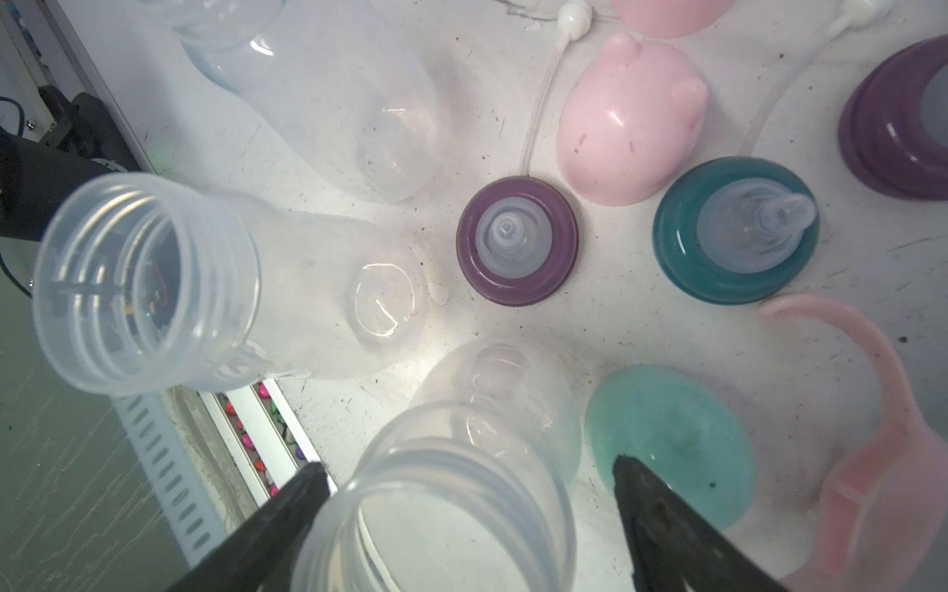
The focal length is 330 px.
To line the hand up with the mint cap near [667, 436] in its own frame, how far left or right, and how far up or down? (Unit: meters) 0.079 meters to the right and 0.021 meters down
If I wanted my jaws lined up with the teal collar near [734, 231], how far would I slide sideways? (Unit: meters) 0.118 meters to the right
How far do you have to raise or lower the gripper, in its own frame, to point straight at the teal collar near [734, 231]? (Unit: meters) 0.043 meters up
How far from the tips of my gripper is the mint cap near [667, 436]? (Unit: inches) 3.5 inches
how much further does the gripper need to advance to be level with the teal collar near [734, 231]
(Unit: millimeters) 82 millimeters
